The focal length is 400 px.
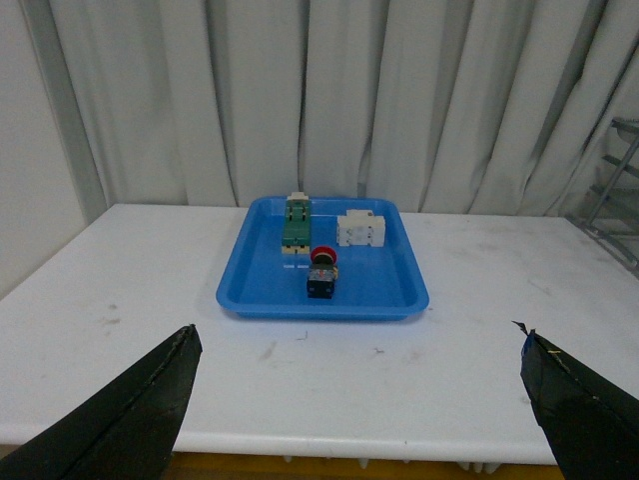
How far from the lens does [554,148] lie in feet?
2.17

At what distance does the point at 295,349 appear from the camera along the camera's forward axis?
45.1 centimetres

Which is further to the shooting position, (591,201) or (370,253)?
(591,201)

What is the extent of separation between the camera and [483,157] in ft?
2.27

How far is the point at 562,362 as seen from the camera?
0.281ft

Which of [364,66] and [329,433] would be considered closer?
[329,433]

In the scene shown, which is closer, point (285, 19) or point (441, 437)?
point (441, 437)

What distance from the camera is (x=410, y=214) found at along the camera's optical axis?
75.5cm

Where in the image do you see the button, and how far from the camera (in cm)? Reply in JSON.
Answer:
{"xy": [321, 273], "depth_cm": 52.3}

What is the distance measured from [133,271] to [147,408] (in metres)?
0.55

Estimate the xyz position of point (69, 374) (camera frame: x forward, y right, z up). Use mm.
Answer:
(416, -264, -135)

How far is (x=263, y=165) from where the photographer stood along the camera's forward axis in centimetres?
70.0

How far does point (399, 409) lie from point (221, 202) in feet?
1.66

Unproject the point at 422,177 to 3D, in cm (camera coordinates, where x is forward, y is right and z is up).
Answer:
(71.2, 18.5, 12.2)

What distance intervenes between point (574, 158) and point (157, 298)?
69.9 centimetres

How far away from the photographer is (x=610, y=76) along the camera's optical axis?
594 millimetres

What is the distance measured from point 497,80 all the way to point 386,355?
463 millimetres

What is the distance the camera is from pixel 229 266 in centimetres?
53.8
